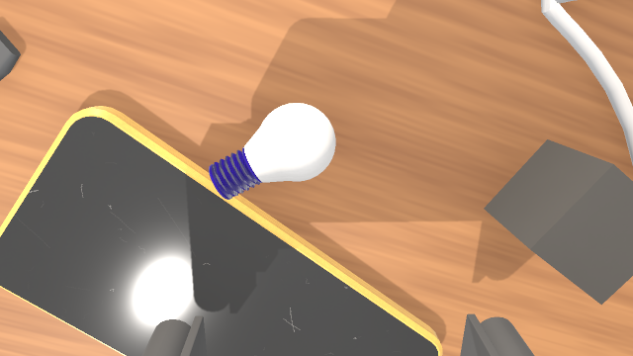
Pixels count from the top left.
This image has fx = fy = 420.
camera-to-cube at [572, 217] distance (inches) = 4
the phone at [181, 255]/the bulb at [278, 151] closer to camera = bulb
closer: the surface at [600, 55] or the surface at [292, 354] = surface at [600, 55]
